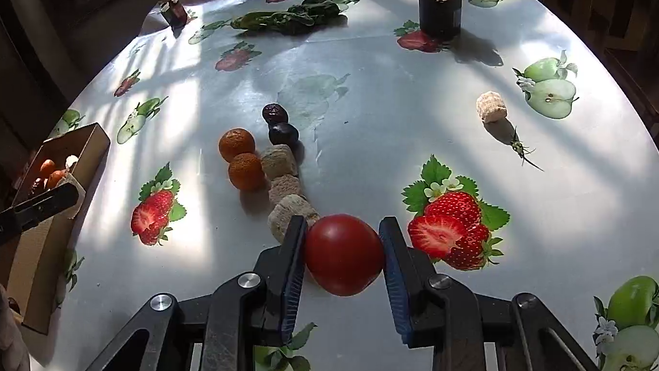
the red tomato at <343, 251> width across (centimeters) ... 2.9
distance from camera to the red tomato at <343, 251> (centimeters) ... 9.5
